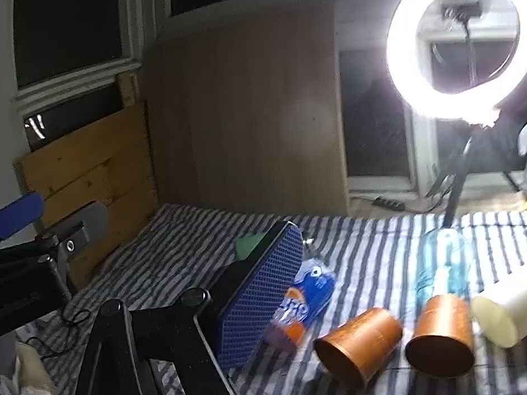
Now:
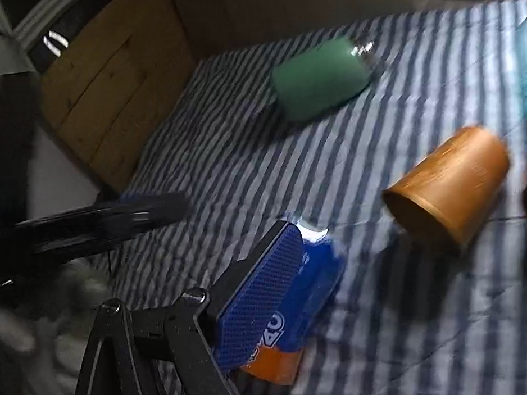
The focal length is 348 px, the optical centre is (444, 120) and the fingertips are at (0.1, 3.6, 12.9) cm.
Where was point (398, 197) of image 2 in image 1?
[323, 343]
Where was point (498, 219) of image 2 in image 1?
[392, 369]
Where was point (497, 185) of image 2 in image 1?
[392, 346]
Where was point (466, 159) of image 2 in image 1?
[371, 326]
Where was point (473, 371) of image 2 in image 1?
out of view
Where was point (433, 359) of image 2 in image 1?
out of view
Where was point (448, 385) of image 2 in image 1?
out of view
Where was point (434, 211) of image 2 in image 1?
[347, 354]
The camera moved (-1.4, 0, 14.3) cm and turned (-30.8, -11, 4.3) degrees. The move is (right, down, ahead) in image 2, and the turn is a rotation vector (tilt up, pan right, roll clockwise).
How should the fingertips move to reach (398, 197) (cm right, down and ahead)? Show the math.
In image 1: (323, 343)
Lens distortion: too large to triangulate
Estimated depth ≈ 22.3 cm
Right of the camera = (x − centre x) × depth / focal length = (398 − 444) × 22.3 / 348 = -2.9 cm
Down from the camera = (y − centre y) × depth / focal length = (197 − 120) × 22.3 / 348 = 4.9 cm
Offset = (right, down, depth) − fingertips = (-2.9, 4.9, 22.3) − (0.1, 3.6, 12.9) = (-3.0, 1.3, 9.4) cm
Between the fingers? no
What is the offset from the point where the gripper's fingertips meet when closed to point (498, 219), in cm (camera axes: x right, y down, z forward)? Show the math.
In image 1: (392, 369)
Lens distortion: too large to triangulate
Estimated depth ≈ 25.1 cm
Right of the camera ≈ 4.1 cm
Down from the camera ≈ 7.4 cm
Offset = (right, down, depth) − fingertips = (4.1, 7.4, 25.1) − (0.1, 3.6, 12.9) = (4.0, 3.8, 12.2) cm
Between the fingers? no
